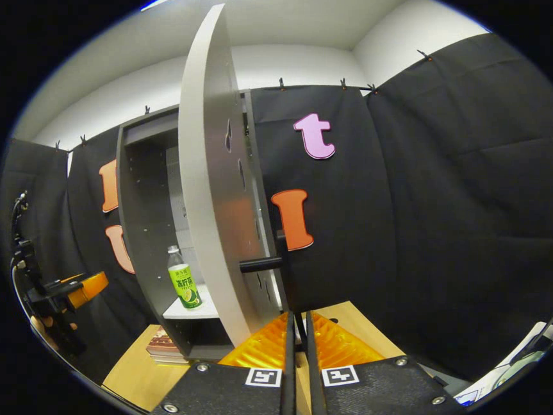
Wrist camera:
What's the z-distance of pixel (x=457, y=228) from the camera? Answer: 292 millimetres from the camera.
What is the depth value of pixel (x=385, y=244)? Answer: Somewhere near 479 millimetres.
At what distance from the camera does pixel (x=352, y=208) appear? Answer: It's 465 millimetres away.
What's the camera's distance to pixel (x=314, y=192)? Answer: 453 millimetres from the camera.
